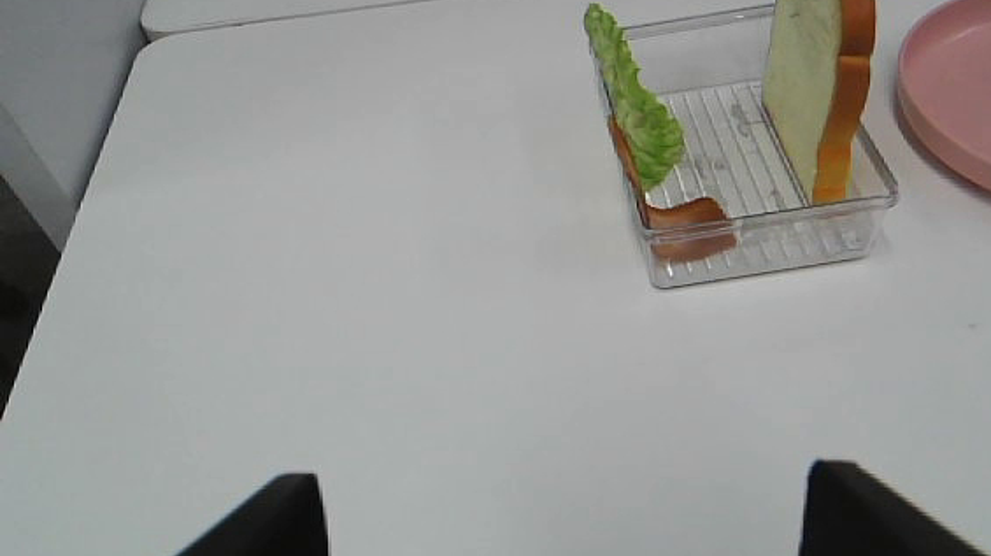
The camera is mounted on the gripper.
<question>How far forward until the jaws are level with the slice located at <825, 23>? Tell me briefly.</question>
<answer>Estimated 36cm.</answer>
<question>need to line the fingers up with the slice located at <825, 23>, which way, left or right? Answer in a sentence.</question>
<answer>I'd say right.</answer>
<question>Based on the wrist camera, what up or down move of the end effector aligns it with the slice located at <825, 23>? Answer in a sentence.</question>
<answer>That's 5cm up, gripper frame.</answer>
